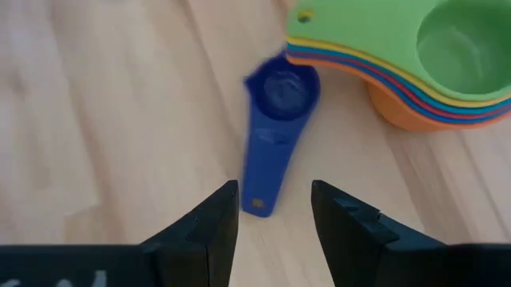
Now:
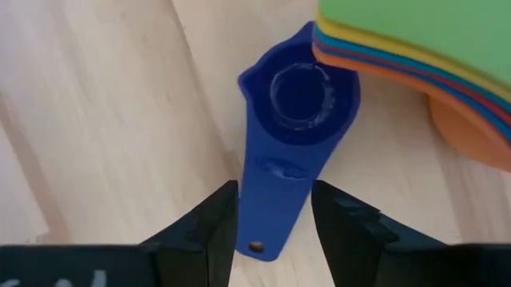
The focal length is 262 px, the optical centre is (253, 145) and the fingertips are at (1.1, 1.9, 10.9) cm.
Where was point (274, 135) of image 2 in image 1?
[267, 115]
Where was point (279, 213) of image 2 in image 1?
[272, 171]
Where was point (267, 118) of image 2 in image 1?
[262, 105]
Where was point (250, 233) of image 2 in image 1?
[252, 190]
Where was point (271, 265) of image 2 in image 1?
[268, 220]
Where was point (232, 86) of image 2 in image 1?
[238, 87]
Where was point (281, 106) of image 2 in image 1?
[272, 98]
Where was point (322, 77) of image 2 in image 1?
[295, 78]
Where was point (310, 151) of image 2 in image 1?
[290, 124]
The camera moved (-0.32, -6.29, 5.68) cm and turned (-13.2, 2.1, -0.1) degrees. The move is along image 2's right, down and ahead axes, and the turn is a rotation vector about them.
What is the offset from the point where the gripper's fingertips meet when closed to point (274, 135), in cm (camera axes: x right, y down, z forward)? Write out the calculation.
In image 1: (267, 115)
Lens distortion: small
Corrected for the turn = (267, 115) rotated by (13.2, -2.1, 0.1) degrees = (258, 51)
Shift in y = 51 − 135 = -84 px
Pixels from centre = 51 − 145 = -94 px
Depth = (focal length × move down − pixels from centre × move ahead) ÷ shift = (262 × (-6.29) − (-94) × 5.68) ÷ (-84) = (-1647.98 − (-533.92)) ÷ (-84) = -1114.06 ÷ (-84) = 13.3 cm
Right of the camera = (x − centre x) × depth ÷ focal length = (274 − 253) × 13.3 ÷ 262 = 1.1 cm
Down from the camera = (y − centre y) × depth ÷ focal length = (135 − 145) × 13.3 ÷ 262 = -0.5 cm
From the fingertips = (right, down, depth) − fingertips = (1.1, -0.5, 13.3) − (1.1, 1.9, 10.9) = (0.0, -2.4, 2.4) cm
Between the fingers? no
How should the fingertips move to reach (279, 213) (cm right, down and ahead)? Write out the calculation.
In image 1: (272, 171)
Lens distortion: small
Corrected for the turn = (272, 171) rotated by (13.2, -2.1, 0.1) degrees = (262, 110)
Shift in y = 110 − 213 = -103 px
Pixels from centre = 110 − 145 = -35 px
Depth = (focal length × move down − pixels from centre × move ahead) ÷ shift = (262 × (-6.29) − (-35) × 5.68) ÷ (-103) = (-1647.98 − (-198.8)) ÷ (-103) = -1449.18 ÷ (-103) = 14.1 cm
Right of the camera = (x − centre x) × depth ÷ focal length = (279 − 253) × 14.1 ÷ 262 = 1.4 cm
Down from the camera = (y − centre y) × depth ÷ focal length = (213 − 145) × 14.1 ÷ 262 = 3.7 cm
From the fingertips = (right, down, depth) − fingertips = (1.4, 3.7, 14.1) − (1.1, 1.9, 10.9) = (0.3, 1.8, 3.2) cm
Between the fingers? no
